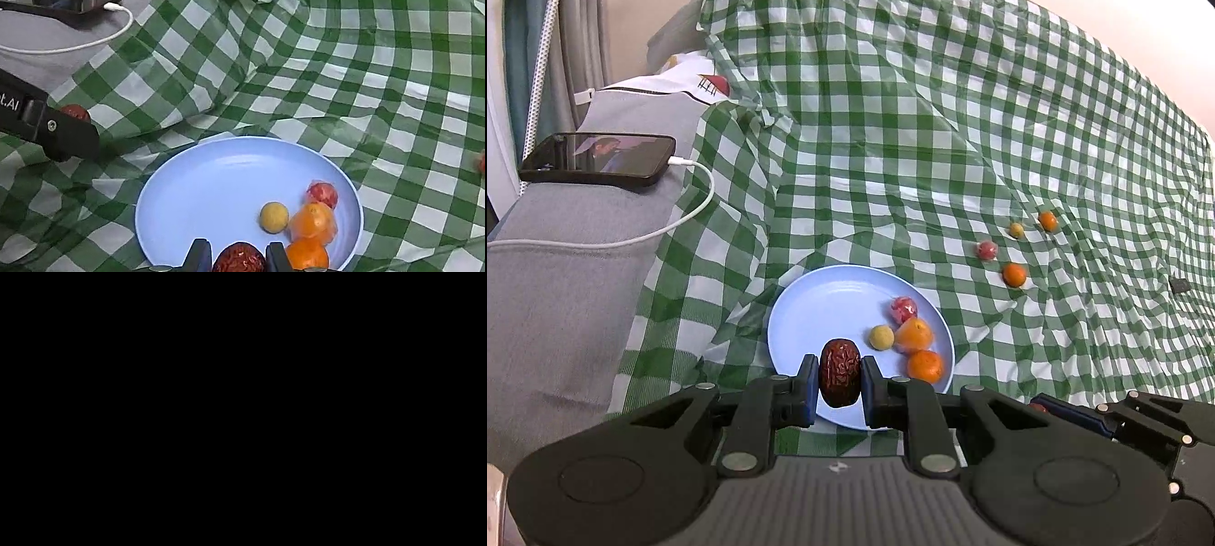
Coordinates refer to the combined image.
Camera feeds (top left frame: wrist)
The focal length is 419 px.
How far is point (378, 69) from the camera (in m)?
0.590
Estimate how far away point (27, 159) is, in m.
0.311
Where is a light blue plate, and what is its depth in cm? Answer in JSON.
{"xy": [209, 187], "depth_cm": 41.3}
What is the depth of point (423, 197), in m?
0.397
